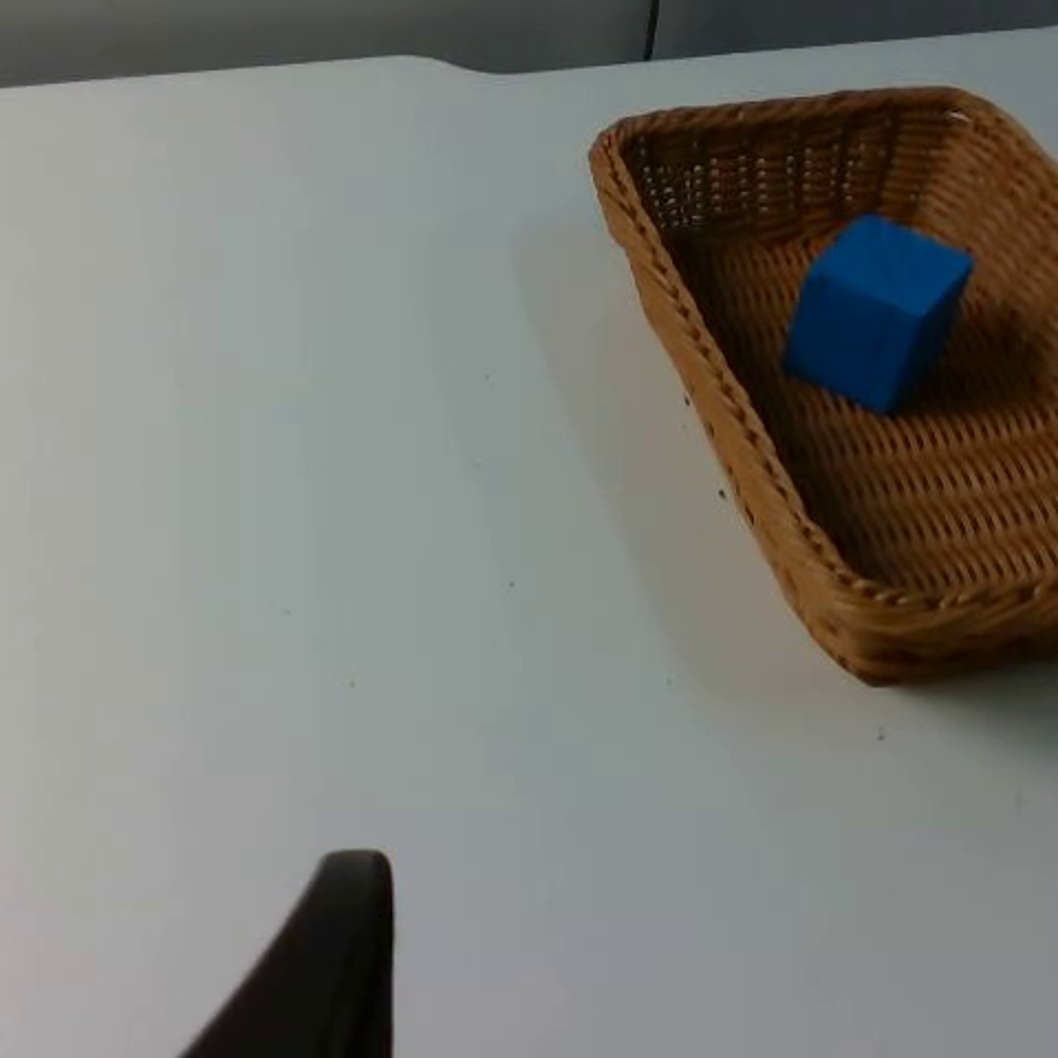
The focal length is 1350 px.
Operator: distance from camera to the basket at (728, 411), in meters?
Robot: 0.490 meters
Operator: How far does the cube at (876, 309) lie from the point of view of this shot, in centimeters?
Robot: 53.6 centimeters
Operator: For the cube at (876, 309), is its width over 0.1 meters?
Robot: Nope
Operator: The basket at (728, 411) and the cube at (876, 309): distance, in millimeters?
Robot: 93 millimeters
